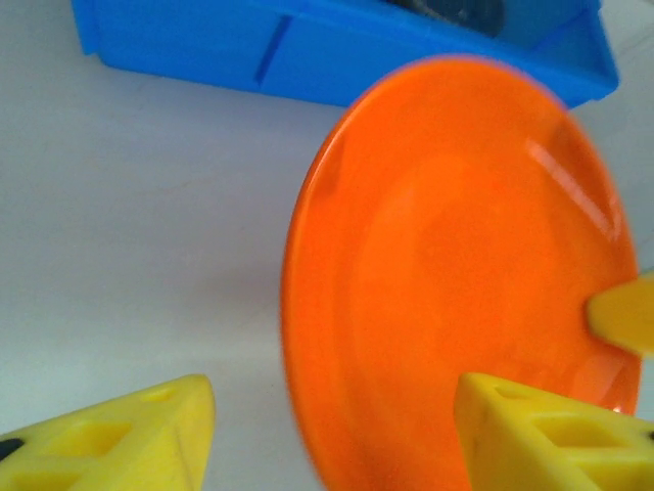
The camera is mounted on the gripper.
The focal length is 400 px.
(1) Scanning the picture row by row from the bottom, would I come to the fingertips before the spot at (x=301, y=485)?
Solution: No
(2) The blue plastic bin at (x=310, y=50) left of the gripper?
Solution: Yes
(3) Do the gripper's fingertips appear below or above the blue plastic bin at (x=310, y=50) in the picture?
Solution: Below
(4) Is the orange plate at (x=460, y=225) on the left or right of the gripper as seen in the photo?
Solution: Right
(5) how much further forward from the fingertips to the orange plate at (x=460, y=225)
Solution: 62 millimeters
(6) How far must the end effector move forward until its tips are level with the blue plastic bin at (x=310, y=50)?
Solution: 181 millimeters
